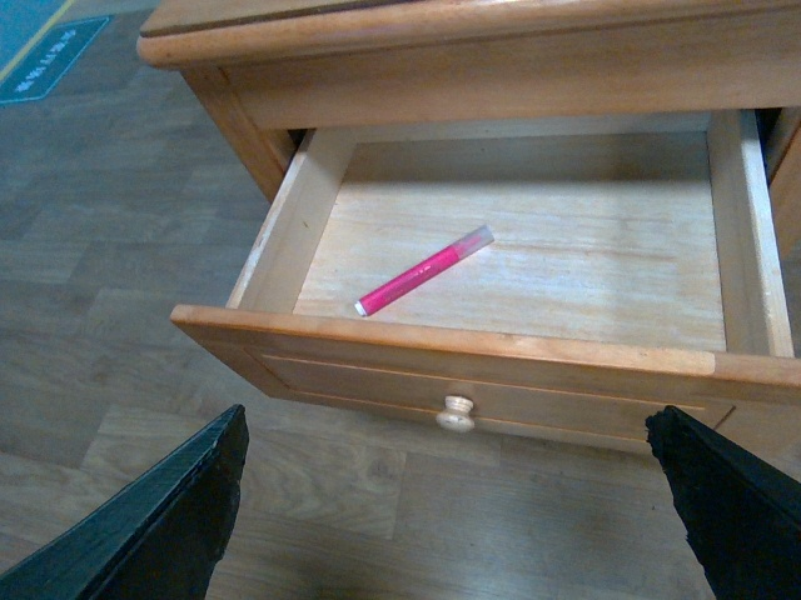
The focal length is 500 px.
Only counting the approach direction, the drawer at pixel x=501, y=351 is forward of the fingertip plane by 13.4 cm.
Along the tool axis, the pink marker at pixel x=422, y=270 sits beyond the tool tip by 29.1 cm.
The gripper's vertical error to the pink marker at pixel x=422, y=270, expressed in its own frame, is 10.9 cm down.
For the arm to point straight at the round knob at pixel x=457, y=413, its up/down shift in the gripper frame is 14.5 cm down.
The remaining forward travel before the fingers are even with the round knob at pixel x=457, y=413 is 16.2 cm.
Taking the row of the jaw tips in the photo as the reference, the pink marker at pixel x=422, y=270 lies above it.
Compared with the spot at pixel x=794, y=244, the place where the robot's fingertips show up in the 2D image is lower.
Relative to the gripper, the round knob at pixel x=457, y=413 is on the right.
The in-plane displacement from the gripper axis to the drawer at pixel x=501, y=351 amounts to 4.3 cm right and 7.8 cm down.
